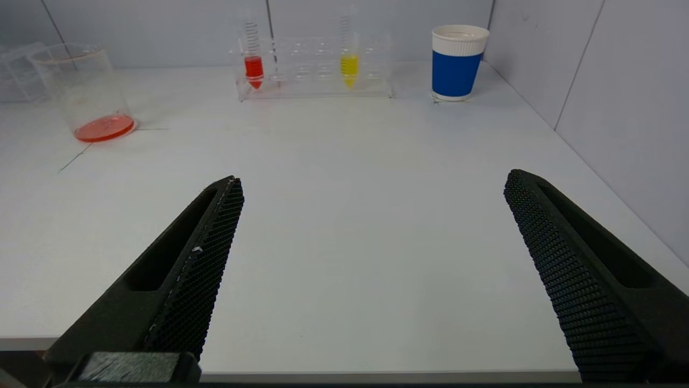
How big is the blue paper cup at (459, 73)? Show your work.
Physical size: about 11.1 cm
Edge pixels: (459, 100), (460, 25)
Size in pixels = sqrt((460 - 459)^2 + (100 - 25)^2) = 75 px
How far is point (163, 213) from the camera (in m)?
0.337
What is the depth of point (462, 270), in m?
0.275
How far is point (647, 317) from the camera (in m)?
0.069
